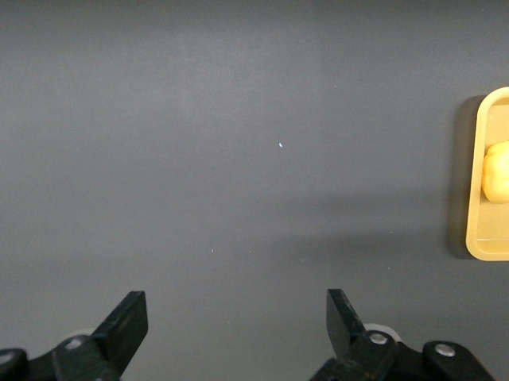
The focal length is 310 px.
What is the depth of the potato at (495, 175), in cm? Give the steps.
Actual size ≈ 8.8 cm
Opposite edges: (495, 144), (495, 202)
Size in the image = 202 − 144 = 58 px
Depth = focal length × actual size / size in the image = 310 × 8.8 / 58 = 47.0 cm
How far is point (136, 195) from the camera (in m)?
0.537
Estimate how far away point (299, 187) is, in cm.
51.2
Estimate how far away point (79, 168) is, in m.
0.535
